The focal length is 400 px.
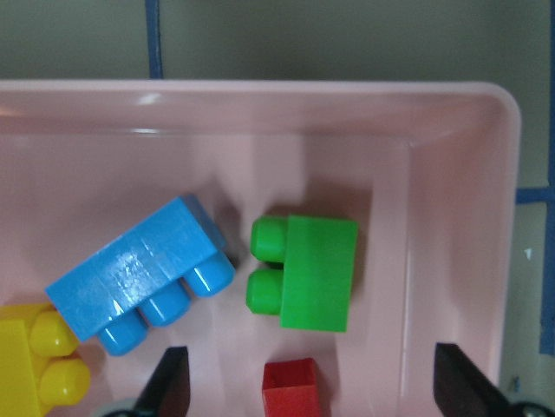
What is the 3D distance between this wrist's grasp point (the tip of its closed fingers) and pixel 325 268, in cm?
6.8

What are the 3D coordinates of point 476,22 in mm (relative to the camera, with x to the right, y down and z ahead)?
(116, -109, 238)

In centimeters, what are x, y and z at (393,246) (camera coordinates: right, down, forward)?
(6.9, 2.5, 25.1)

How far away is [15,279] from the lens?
0.261m

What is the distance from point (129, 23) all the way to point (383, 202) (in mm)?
190

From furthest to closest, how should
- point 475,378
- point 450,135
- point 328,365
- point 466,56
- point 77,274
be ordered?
point 328,365, point 466,56, point 77,274, point 450,135, point 475,378

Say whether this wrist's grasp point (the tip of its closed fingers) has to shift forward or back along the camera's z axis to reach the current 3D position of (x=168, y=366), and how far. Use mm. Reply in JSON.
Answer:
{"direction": "back", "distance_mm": 31}

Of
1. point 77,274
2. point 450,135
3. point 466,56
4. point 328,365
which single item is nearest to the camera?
point 450,135

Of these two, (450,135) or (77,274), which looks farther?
(77,274)

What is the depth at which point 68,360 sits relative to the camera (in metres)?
0.249

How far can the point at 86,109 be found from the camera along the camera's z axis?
0.190 metres

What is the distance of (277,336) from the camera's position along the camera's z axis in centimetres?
26.0

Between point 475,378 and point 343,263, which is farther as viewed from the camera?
point 343,263

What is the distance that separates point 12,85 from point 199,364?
19.3 centimetres

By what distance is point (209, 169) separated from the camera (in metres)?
0.250

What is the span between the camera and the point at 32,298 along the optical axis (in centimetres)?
26.2

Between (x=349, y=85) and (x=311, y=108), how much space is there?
0.030 m

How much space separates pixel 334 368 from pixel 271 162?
139mm

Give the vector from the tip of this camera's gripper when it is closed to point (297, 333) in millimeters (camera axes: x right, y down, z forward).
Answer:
(-2, 22, 100)

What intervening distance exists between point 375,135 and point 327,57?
55 millimetres

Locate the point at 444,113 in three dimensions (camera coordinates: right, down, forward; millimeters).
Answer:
(71, -41, 176)

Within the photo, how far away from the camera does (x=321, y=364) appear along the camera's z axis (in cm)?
26.1

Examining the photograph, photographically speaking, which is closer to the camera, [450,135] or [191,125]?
[450,135]

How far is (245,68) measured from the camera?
0.245 meters

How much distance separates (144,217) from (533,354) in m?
0.265

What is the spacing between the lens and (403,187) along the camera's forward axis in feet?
0.813

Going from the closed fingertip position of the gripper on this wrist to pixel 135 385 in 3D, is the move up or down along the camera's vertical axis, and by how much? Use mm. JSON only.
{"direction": "down", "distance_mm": 59}
